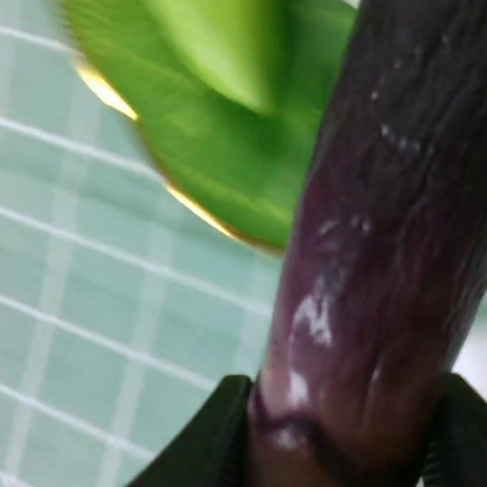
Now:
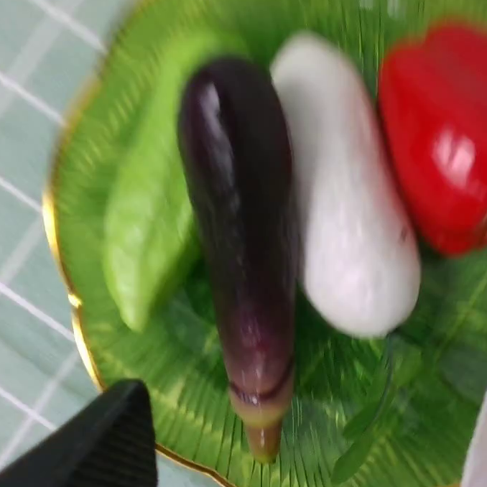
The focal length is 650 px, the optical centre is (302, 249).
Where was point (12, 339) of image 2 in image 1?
[110, 203]
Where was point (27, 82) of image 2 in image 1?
out of view
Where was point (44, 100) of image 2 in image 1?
out of view
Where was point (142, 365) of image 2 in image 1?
[224, 183]
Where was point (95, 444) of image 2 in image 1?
on the gripper
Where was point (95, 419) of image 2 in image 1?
on the gripper
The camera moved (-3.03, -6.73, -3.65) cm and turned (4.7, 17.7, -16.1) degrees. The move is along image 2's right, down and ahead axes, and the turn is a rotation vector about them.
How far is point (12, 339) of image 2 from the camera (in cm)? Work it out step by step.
In image 1: (110, 203)
Lens distortion: small
Without the rotation = (110, 203) rotated by (-4.7, -17.7, 16.1) degrees = (-117, 163)
Parallax in y = 163 - 339 = -176 px
Pixels from centre = 163 - 249 = -86 px
Depth = (focal length * move down - pixels from centre * move ahead) / parallax = (650 * (-6.73) - (-86) * (-3.65)) / (-176) = (-4374.5 - 313.9) / (-176) = -4688.4 / (-176) = 26.6 cm
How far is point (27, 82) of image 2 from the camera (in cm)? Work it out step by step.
In image 1: out of view, so can't triangulate
Depth by eye ≈ 26.7 cm
